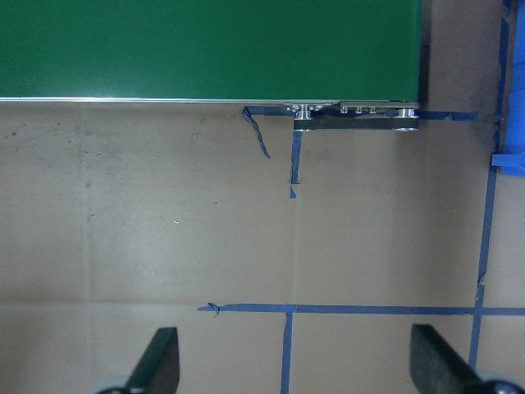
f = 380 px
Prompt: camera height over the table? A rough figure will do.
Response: 457 millimeters

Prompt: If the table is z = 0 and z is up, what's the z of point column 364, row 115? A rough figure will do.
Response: 59 millimeters

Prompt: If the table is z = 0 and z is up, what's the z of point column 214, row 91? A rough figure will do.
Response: 71 millimeters

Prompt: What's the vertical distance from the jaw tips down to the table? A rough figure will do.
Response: 305 millimeters

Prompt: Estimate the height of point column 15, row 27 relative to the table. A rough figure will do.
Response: 65 millimeters

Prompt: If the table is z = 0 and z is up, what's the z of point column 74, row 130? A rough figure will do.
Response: 0 millimeters

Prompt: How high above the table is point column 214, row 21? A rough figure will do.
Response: 68 millimeters

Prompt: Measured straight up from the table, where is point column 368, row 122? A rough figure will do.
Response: 66 millimeters

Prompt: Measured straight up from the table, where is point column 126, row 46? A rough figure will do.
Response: 68 millimeters

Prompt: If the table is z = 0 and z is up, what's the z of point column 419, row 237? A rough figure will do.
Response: 0 millimeters

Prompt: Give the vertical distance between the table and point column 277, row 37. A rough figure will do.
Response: 68 millimeters

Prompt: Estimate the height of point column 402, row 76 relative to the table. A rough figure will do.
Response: 72 millimeters

